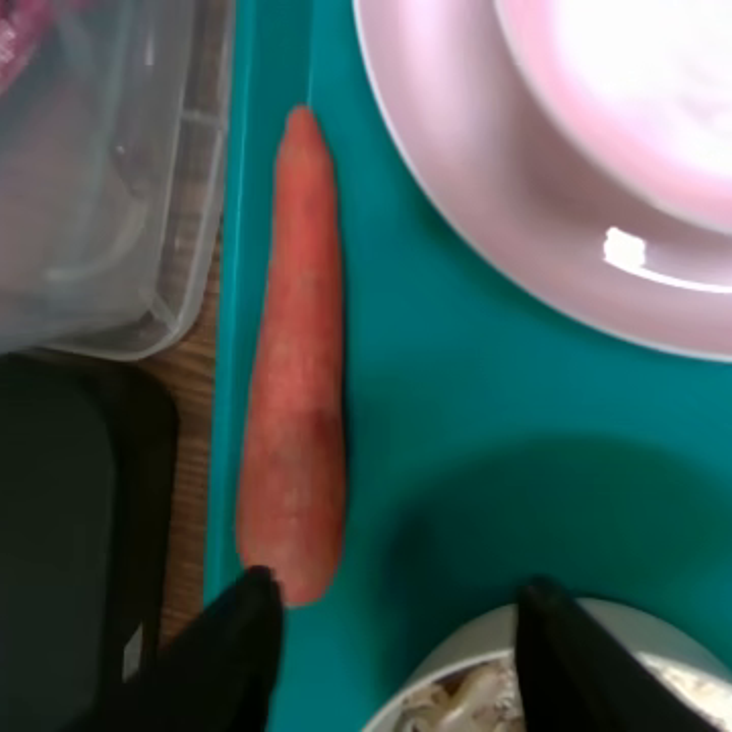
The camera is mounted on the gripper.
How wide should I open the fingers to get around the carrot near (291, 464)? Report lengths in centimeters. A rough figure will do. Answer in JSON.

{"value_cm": 2}

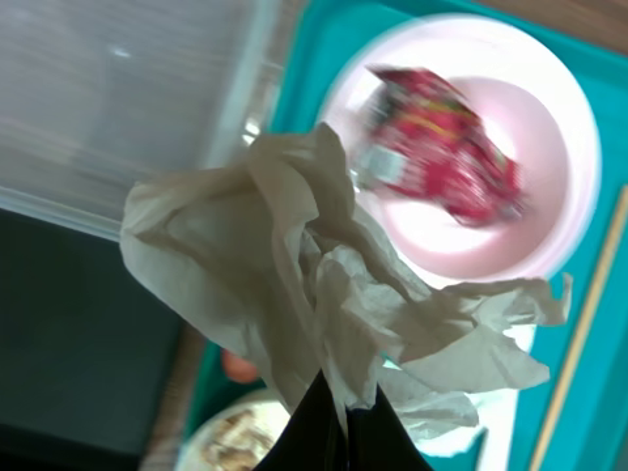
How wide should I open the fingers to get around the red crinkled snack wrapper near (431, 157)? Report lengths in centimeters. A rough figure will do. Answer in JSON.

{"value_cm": 6}

